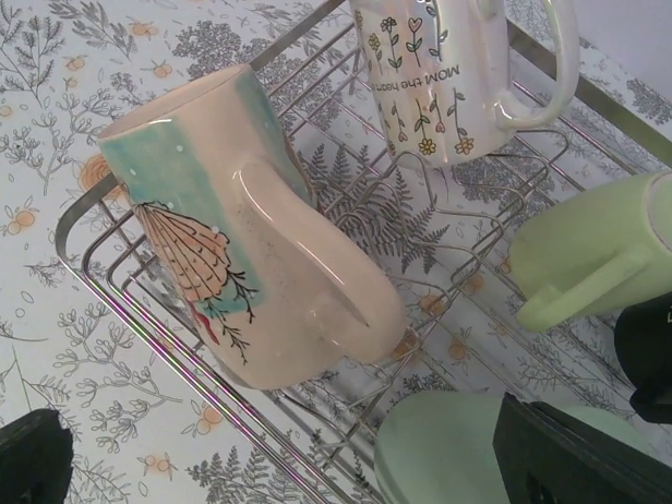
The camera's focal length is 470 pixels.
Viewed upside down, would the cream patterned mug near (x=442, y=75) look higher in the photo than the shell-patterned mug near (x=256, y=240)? No
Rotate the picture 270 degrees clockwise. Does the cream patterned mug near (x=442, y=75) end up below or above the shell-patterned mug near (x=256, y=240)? Above
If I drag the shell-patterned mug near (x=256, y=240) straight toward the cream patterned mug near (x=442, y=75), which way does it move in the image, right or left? Right
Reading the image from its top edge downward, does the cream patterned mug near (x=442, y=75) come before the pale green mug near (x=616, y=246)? Yes
